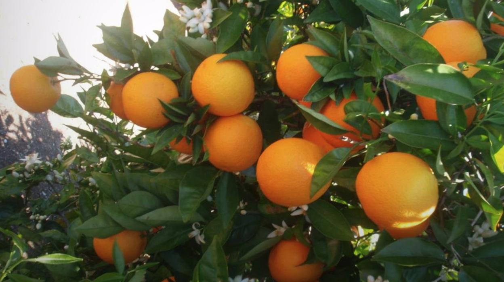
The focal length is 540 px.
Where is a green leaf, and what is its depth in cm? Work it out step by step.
Location: (435, 83)
Edge pixels: (385, 76), (473, 93)
Apparent size = √((473 - 385)² + (93 - 76)²) = 90 px
Real size ≈ 8.0 cm
Distance = focal length · real size / apparent size = 540 · 8.0 / 90 = 48.0 cm
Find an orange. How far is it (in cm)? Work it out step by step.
Location: (397, 192)
Edge pixels: (374, 157), (422, 231)
Apparent size = √((422 - 374)² + (231 - 157)²) = 88 px
Real size ≈ 8.2 cm
Distance = focal length · real size / apparent size = 540 · 8.2 / 88 = 50.3 cm
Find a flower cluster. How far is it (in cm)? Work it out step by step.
Location: (480, 235)
Edge pixels: (469, 250), (489, 223)
Apparent size = √((489 - 469)² + (250 - 223)²) = 34 px
Real size ≈ 3.6 cm
Distance = focal length · real size / apparent size = 540 · 3.6 / 34 = 57.2 cm
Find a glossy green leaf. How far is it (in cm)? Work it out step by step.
Location: (411, 253)
Edge pixels: (374, 255), (443, 253)
Apparent size = √((443 - 374)² + (255 - 253)²) = 69 px
Real size ≈ 7.2 cm
Distance = focal length · real size / apparent size = 540 · 7.2 / 69 = 56.3 cm
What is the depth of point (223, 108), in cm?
60.5
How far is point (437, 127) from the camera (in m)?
0.514
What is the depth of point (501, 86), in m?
0.501
